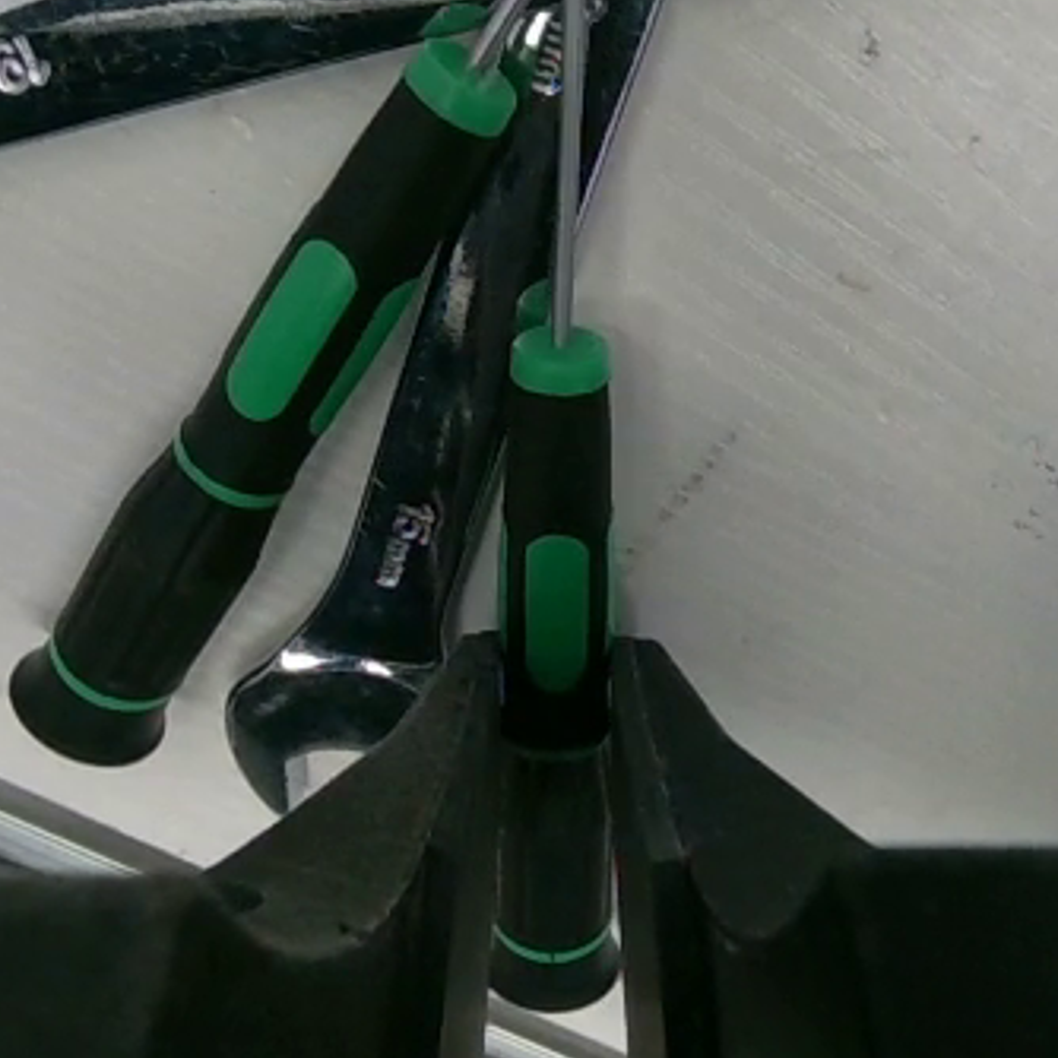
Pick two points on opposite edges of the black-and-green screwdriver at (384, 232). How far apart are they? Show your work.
Real size ~ 1.2 cm
Endpoints: (323, 193), (430, 262)
Size in the image = sqrt((430 - 323)**2 + (262 - 193)**2) = 127 px
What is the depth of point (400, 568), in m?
0.145
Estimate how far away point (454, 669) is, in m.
0.133
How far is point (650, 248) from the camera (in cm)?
12.8
